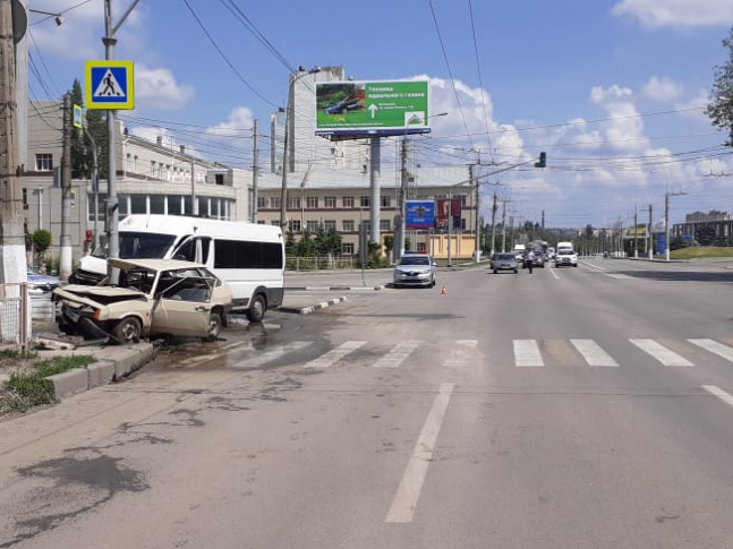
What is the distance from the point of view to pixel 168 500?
5633 millimetres

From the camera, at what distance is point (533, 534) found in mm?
5059

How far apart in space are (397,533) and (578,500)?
1.44 m

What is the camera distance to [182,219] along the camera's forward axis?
66.0 feet

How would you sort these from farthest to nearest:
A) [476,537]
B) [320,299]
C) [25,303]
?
1. [320,299]
2. [25,303]
3. [476,537]

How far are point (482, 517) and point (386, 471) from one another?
4.07 ft

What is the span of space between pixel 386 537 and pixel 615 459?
108 inches

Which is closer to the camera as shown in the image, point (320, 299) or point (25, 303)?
point (25, 303)

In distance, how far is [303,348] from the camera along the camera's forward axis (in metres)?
15.3

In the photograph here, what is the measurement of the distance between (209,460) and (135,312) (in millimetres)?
7851

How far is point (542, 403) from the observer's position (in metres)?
9.47

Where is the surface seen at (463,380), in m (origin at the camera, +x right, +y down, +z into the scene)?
(1.28, 1.41, 11.13)

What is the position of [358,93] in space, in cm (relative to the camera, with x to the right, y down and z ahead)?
(-74, -1611, 7426)

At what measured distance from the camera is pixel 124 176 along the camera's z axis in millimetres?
77517

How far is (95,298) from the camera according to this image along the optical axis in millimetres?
13868

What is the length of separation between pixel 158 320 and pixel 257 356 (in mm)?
2020

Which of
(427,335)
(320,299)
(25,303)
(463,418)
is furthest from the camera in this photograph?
(320,299)

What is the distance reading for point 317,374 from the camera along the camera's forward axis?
11.8 meters

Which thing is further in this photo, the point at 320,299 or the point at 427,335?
the point at 320,299

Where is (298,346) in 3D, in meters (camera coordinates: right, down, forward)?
(-1.27, 1.35, 15.46)

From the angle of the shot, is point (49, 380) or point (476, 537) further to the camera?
point (49, 380)

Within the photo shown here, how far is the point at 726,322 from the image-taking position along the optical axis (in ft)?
65.0

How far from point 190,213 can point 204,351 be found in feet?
171
